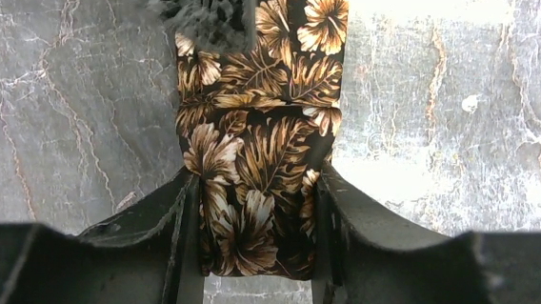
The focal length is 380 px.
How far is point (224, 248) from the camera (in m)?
0.117
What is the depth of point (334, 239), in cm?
8.1
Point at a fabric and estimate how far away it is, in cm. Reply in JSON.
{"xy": [260, 114], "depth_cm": 12.3}
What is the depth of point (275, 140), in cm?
11.8
